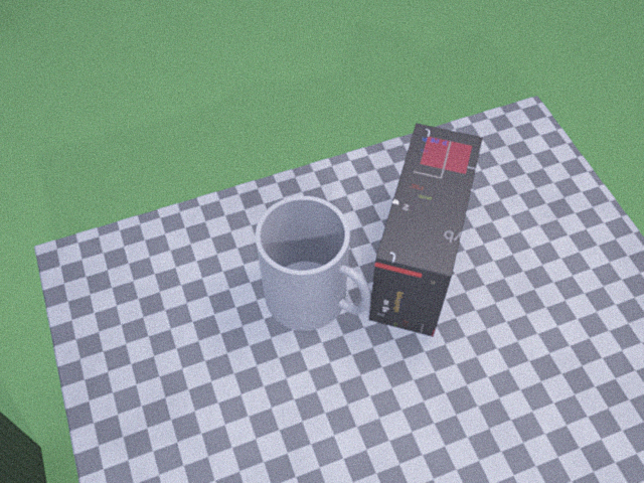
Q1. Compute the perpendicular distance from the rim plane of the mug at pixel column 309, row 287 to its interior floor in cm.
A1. ~13 cm.

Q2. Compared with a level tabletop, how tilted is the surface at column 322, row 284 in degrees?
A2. ~90°.

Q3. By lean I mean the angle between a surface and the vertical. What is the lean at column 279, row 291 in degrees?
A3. ~0°.

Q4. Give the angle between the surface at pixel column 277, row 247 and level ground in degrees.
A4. ~90°.

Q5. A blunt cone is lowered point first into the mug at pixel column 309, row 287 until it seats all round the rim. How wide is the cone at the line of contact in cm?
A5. ~9 cm.

